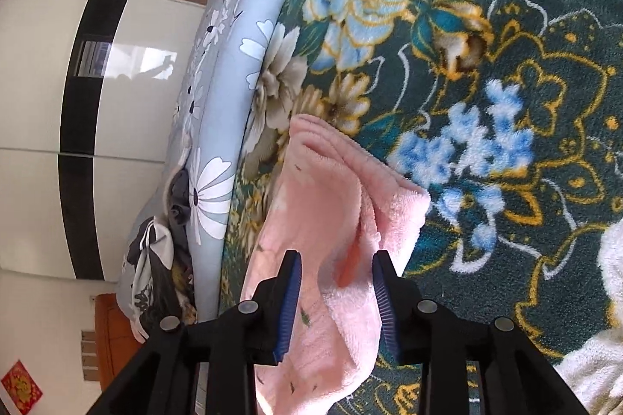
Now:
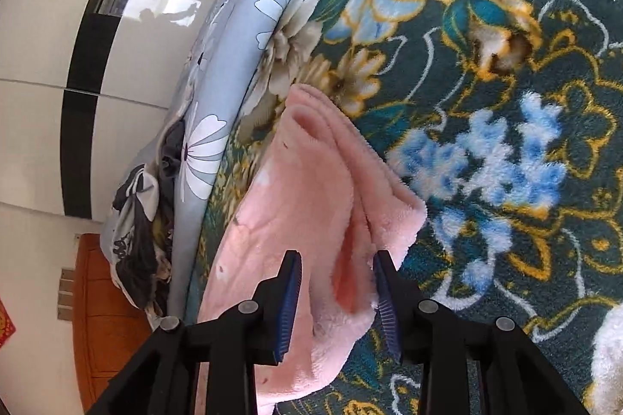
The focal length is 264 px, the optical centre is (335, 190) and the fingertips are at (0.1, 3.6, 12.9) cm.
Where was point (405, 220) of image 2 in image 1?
[414, 207]
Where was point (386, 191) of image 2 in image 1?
[393, 187]
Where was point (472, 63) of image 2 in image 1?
[441, 68]
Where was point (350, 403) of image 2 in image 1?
[399, 389]
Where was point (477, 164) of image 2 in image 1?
[462, 148]
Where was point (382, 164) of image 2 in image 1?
[385, 167]
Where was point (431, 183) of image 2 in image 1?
[428, 173]
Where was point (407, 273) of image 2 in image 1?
[425, 253]
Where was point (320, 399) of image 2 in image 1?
[370, 395]
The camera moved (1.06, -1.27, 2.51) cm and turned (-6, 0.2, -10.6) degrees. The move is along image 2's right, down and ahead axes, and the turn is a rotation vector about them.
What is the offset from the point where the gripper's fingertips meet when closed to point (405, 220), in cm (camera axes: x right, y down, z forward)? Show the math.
Same point in image 1: (414, 207)
Lens distortion: small
With the camera's turn undone = (414, 207) rotated by (6, -0.2, 10.6) degrees = (411, 194)
Shift in y = 194 - 220 = -26 px
Pixels from centre = 194 - 190 = 4 px
Depth = (focal length * move down - pixels from centre * move ahead) / shift = (264 * (-1.27) - 4 * 2.51) / (-26) = (-335.28 - 10.04) / (-26) = -345.32 / (-26) = 13.3 cm
Right of the camera: about 3.7 cm
Down from the camera: about 1.6 cm
Offset = (right, down, depth) - fingertips = (3.7, 1.6, 13.3) - (0.1, 3.6, 12.9) = (3.6, -2.0, 0.4) cm
Would closing now pinch that exact spot? no
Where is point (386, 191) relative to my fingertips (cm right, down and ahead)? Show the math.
Same point in image 1: (393, 187)
Lens distortion: small
With the camera's turn undone = (393, 187) rotated by (6, -0.2, 10.6) degrees = (394, 170)
Shift in y = 170 - 191 = -21 px
Pixels from centre = 170 - 190 = -20 px
Depth = (focal length * move down - pixels from centre * move ahead) / shift = (264 * (-1.27) - (-20) * 2.51) / (-21) = (-335.28 - (-50.2)) / (-21) = -285.08 / (-21) = 13.6 cm
Right of the camera = (x - centre x) * depth / focal length = (386 - 335) * 13.6 / 264 = 2.6 cm
Down from the camera = (y - centre y) * depth / focal length = (191 - 190) * 13.6 / 264 = 0.1 cm
Offset = (right, down, depth) - fingertips = (2.6, 0.1, 13.6) - (0.1, 3.6, 12.9) = (2.5, -3.5, 0.7) cm
Would closing now pinch that exact spot? no
